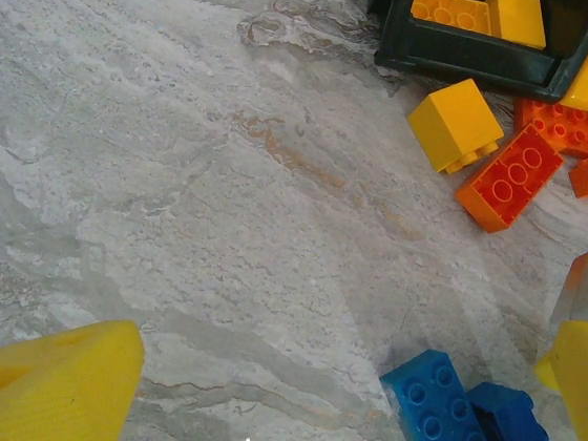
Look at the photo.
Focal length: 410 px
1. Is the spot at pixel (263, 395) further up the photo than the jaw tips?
No
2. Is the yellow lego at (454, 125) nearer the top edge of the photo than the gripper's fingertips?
Yes
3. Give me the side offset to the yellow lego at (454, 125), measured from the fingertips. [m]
Right by 0.06 m
